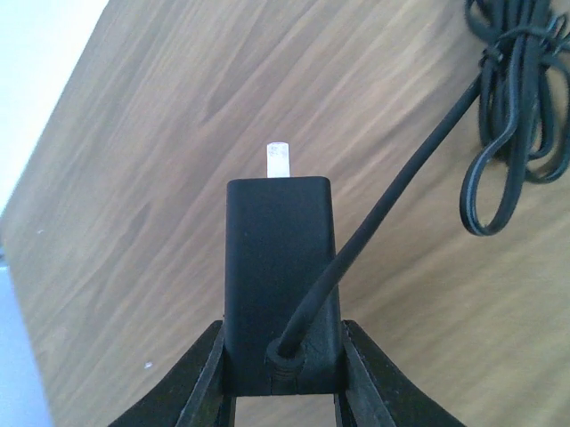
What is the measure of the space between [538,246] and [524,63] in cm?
4.8

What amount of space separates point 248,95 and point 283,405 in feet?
0.406

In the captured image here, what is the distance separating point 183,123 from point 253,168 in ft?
0.166

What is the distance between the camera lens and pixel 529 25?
0.299 ft

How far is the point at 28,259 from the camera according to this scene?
252 millimetres

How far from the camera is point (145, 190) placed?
0.182 m

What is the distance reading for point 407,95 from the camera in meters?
0.111

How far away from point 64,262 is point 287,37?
19.5 centimetres

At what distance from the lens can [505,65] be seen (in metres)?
0.095

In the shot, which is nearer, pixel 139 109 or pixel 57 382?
pixel 139 109

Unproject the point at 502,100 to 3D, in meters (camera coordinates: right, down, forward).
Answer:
(0.060, -0.032, 0.094)

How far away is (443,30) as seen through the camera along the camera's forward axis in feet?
0.350

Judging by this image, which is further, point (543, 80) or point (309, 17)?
point (309, 17)

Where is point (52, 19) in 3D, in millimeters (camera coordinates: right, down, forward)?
(-153, -131, 229)

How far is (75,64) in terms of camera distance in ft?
0.816

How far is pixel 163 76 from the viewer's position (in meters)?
0.180

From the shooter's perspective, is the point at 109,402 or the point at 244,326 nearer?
the point at 244,326

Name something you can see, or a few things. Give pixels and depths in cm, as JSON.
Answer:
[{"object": "black plug", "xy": [278, 267], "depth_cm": 7.9}]
